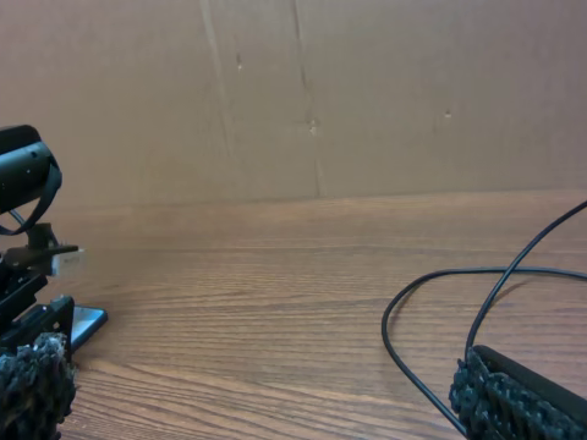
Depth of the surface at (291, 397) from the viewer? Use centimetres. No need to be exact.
31 centimetres
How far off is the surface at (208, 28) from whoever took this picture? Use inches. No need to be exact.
23 inches
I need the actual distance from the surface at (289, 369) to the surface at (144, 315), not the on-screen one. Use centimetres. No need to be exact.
19 centimetres
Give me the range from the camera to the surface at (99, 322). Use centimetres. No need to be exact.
43 centimetres
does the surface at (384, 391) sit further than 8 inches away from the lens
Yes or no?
yes
